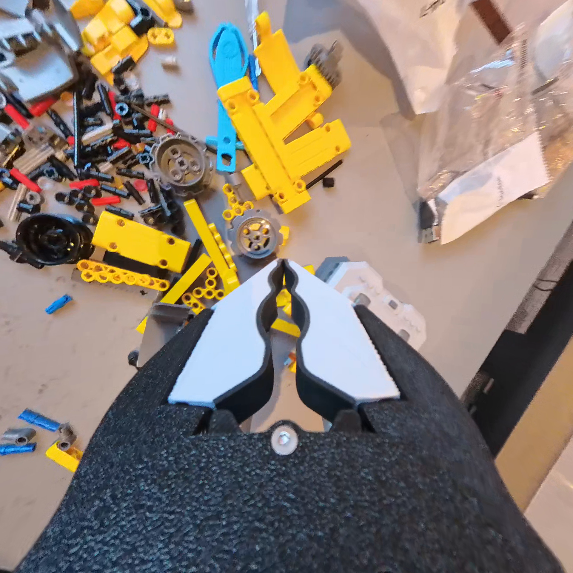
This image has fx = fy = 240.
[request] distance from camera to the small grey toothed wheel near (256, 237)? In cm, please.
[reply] I'd say 18.0 cm.
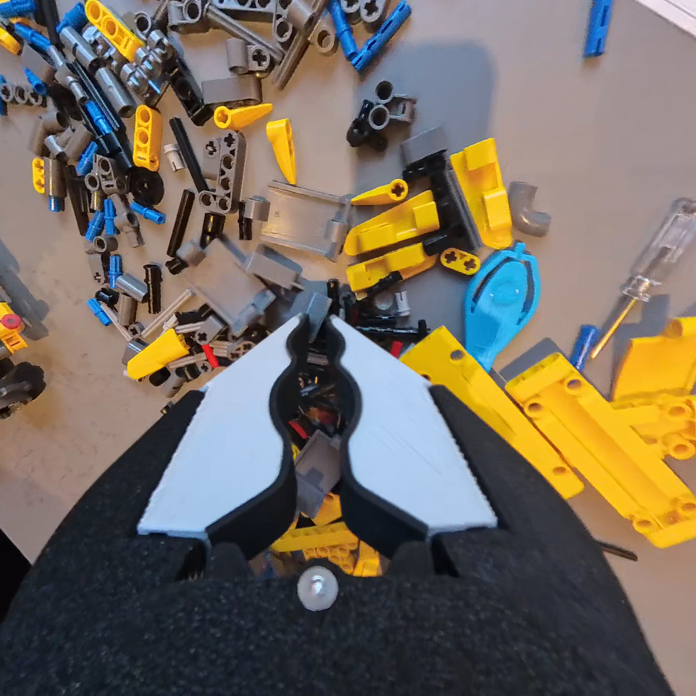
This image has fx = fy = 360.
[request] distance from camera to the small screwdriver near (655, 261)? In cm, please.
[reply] I'd say 13.8 cm.
